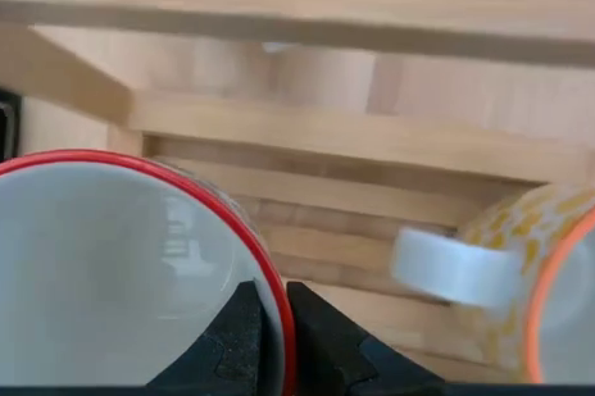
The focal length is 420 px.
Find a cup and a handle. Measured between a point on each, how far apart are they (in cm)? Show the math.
Cup: pixel (540, 271), depth: about 10.2 cm
Handle: pixel (466, 273), depth: about 11.2 cm
Gap across the image: about 1.3 cm
Depth gap = 11.2 - 10.2 = 1.0 cm
Total distance = sqrt(gap across the image^2 + depth gap^2) = sqrt(1.3^2 + 1.0^2) = 1.6 cm
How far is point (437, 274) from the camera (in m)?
0.12
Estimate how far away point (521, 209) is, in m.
0.13
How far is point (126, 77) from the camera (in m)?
0.23
